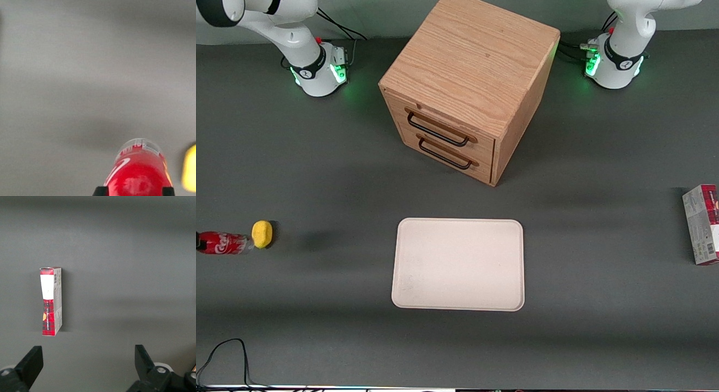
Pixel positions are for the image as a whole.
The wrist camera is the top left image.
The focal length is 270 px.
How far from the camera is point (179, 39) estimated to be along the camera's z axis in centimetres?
45.1

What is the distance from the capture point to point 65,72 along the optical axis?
51.8 centimetres

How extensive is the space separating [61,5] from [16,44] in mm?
113

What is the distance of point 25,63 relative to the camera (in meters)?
0.538

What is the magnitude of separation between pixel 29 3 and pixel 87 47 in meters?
0.130

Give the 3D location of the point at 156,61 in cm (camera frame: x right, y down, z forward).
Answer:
(10.3, -6.4, 46.8)

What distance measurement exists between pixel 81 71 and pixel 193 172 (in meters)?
0.268

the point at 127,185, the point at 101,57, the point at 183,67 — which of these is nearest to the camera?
the point at 127,185

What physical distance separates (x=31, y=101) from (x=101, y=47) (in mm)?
174

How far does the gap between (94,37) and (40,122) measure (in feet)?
0.641

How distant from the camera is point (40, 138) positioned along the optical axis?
55.4 centimetres

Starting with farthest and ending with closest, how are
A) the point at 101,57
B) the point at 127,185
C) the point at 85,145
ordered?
the point at 85,145 > the point at 101,57 > the point at 127,185

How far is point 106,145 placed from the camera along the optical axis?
518 mm

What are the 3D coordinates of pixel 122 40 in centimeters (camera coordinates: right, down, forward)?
(4.3, -10.0, 48.0)

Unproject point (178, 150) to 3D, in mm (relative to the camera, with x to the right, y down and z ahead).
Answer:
(147, 98, 480)

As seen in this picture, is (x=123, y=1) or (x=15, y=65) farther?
(x=15, y=65)

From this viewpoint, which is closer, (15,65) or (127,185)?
(127,185)

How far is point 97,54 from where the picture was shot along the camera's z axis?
0.496 m

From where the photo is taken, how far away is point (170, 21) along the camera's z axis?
45.1cm

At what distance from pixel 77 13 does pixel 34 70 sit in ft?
0.441

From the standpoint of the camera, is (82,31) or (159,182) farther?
(82,31)

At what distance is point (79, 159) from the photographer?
537mm

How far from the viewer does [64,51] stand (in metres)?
0.513
